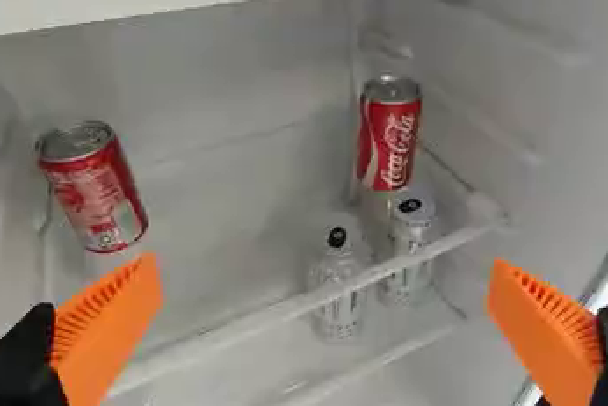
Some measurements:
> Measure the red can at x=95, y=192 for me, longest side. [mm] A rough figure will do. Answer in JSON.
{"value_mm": 110}
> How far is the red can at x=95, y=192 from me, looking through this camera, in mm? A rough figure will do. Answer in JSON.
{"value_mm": 321}
